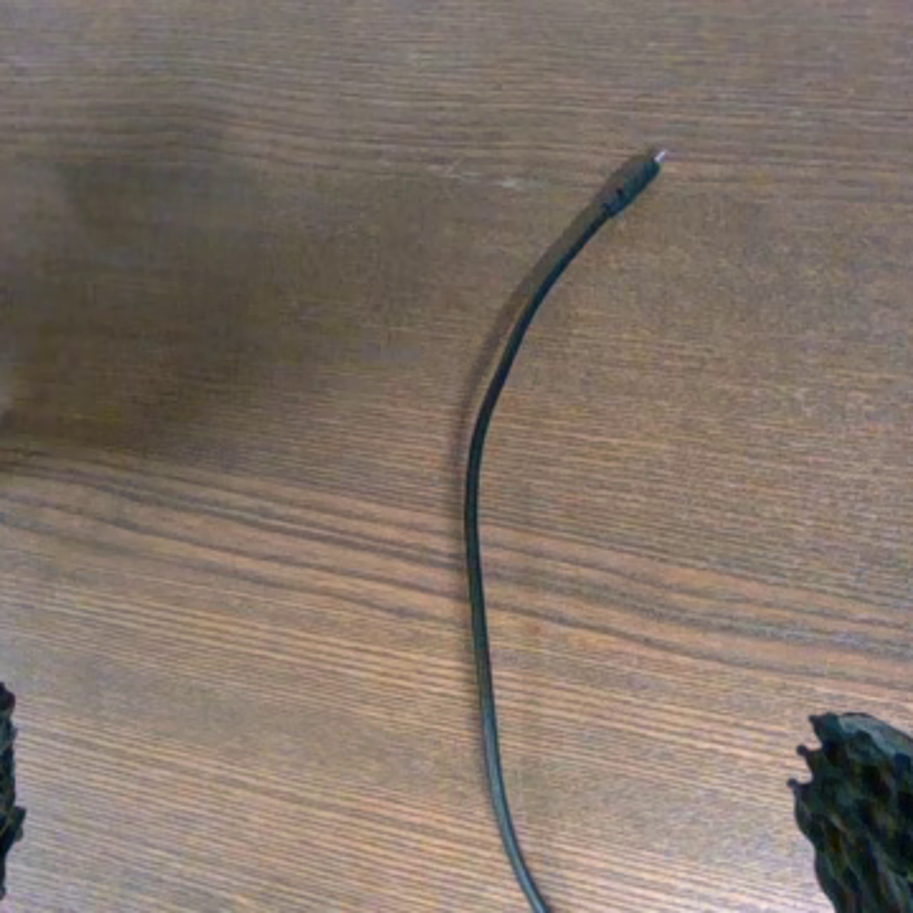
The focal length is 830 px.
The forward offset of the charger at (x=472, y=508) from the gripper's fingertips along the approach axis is 18.7 cm.
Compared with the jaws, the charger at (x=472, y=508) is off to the right.
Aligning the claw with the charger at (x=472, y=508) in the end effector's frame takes 2.0 cm to the right and 6.8 cm down.
